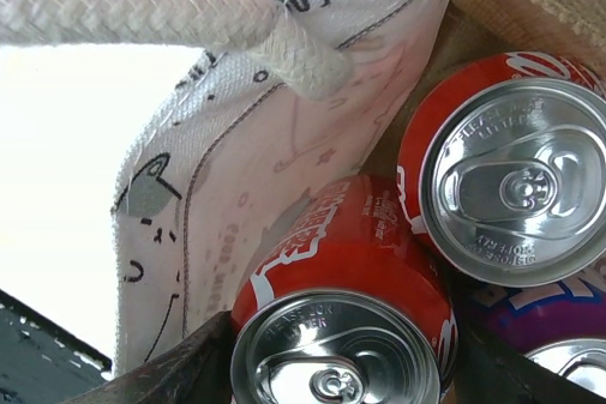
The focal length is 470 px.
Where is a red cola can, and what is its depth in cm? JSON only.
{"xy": [346, 351], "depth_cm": 11.5}
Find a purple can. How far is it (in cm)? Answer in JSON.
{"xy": [575, 307], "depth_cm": 13.3}
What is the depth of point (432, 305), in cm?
11.8
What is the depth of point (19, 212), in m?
0.269
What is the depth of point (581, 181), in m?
0.116
